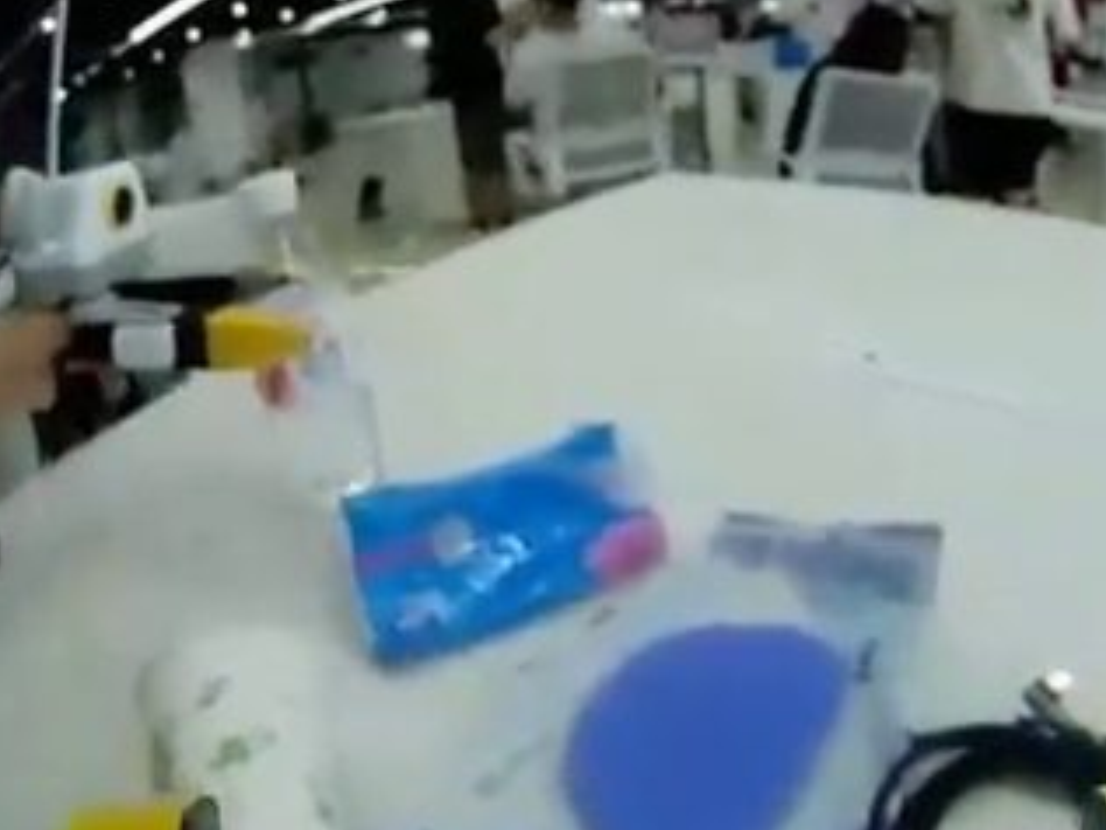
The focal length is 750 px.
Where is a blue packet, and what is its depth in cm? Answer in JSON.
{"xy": [463, 558], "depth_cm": 30.0}
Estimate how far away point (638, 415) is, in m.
0.431
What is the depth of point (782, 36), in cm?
463.9
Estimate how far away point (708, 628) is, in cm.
26.2
